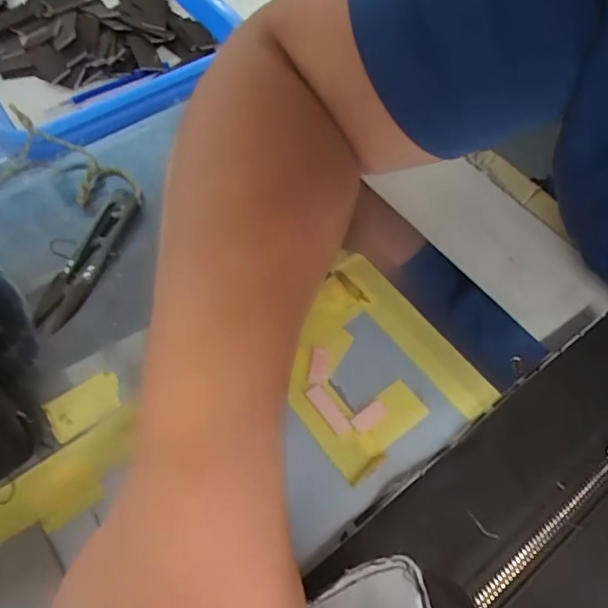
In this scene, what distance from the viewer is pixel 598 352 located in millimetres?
287

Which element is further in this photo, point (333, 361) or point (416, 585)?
point (333, 361)

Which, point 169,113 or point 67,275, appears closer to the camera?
point 67,275

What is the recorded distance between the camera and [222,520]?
162 mm

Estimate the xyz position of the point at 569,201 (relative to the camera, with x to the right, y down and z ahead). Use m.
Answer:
(0.148, -0.057, 0.277)

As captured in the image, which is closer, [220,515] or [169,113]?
[220,515]

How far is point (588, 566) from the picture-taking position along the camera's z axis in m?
0.233

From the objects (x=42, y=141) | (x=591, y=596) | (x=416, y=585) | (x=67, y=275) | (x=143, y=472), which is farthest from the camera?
(x=42, y=141)

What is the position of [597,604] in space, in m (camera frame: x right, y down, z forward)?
(0.134, 0.137, 0.227)

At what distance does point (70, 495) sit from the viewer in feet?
0.810

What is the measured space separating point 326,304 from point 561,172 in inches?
5.86

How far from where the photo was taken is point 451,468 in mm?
251

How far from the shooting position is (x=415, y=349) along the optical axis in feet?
0.949

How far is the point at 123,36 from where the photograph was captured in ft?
1.409

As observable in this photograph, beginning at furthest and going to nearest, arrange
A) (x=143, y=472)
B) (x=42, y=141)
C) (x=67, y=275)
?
1. (x=42, y=141)
2. (x=67, y=275)
3. (x=143, y=472)

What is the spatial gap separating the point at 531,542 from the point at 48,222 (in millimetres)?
338

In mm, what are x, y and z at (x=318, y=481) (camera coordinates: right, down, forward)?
(7, 91, 256)

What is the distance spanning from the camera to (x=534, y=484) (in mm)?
249

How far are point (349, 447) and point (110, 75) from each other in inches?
13.96

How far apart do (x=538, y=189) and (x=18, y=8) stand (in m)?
0.483

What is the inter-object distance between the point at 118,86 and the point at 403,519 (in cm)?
37.9

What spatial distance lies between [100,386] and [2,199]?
159mm

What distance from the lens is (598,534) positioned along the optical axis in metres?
0.238
